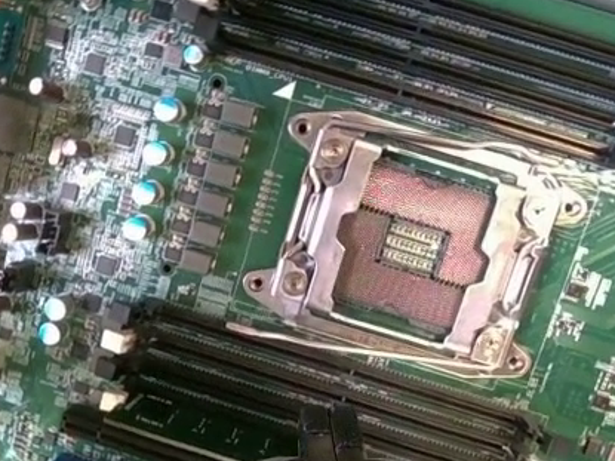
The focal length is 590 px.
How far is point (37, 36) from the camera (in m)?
0.201
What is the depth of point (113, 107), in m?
0.201
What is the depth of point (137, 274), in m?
0.208
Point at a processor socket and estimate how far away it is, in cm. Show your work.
Position in the image: (415, 243)
Endpoints: (295, 208), (536, 275)
Size in pixels = sqrt((536 - 295)^2 + (275 - 208)^2) = 250 px
True size: about 8.3 cm
Distance = focal length * true size / size in pixels = 590 * 8.3 / 250 = 19.6 cm
